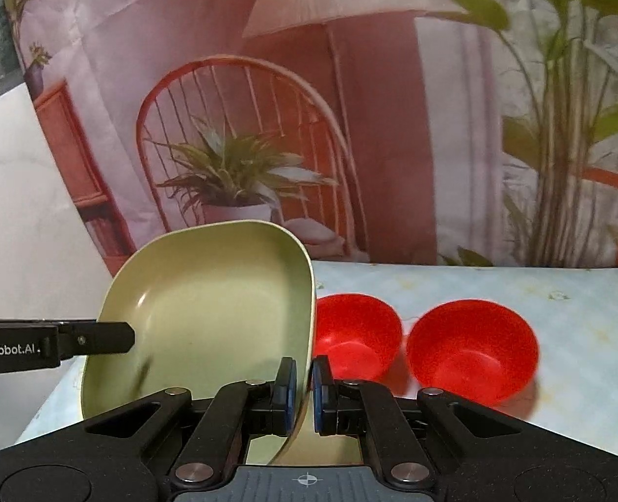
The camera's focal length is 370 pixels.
The camera is separated from pixel (440,51) by 0.361 meters.
Along the camera's viewing axis, pixel (247,143) is 0.532 meters out.
In camera coordinates, pixel (503,131) has a depth of 0.386 meters.
Pixel (553,161) sits 0.374 meters from the camera.
In camera coordinates, pixel (254,43) has a depth of 0.433 meters.
Going straight from pixel (33,258) to pixel (553,161) covers 1.185 meters.
